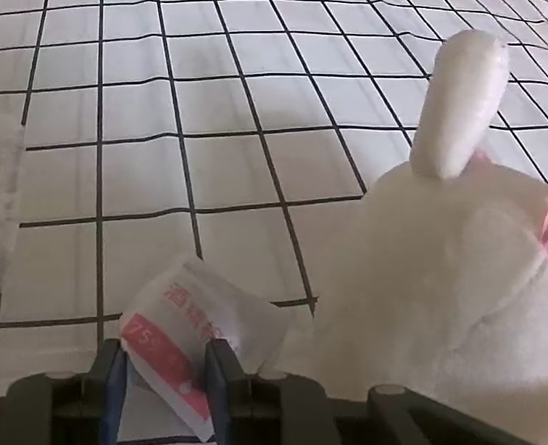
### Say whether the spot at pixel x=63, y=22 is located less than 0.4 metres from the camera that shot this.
Yes.

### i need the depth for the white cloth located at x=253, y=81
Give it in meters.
0.283 metres.

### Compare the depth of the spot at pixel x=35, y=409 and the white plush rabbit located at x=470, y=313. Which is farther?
The white plush rabbit located at x=470, y=313.

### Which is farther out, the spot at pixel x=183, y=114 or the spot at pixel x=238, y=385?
The spot at pixel x=183, y=114.

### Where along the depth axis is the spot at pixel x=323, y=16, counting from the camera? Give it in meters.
0.345 metres.

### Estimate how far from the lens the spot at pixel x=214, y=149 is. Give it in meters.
0.243 metres.

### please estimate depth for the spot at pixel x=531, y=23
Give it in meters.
0.404 metres.

